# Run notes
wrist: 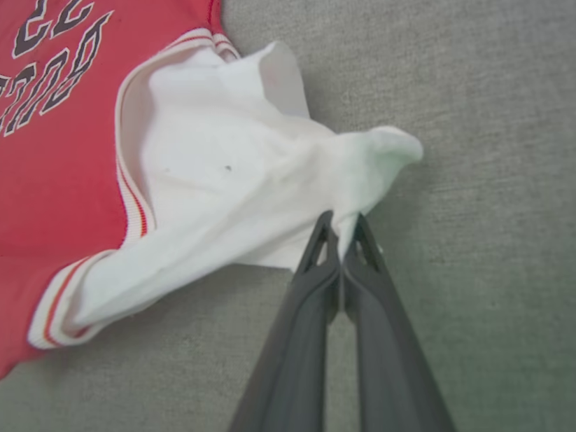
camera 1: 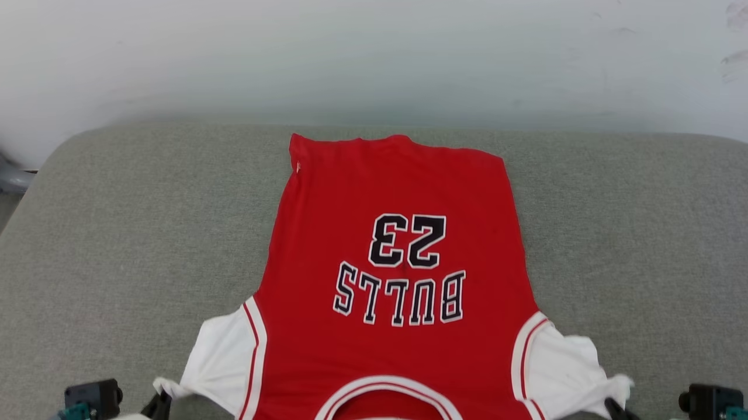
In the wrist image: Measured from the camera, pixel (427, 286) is 0.104 meters away.
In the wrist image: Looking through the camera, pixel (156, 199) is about 0.150 meters away.
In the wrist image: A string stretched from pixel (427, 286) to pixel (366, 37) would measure 0.098 meters.
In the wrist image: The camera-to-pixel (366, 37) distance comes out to 0.130 meters.
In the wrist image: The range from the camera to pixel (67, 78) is 0.201 meters.
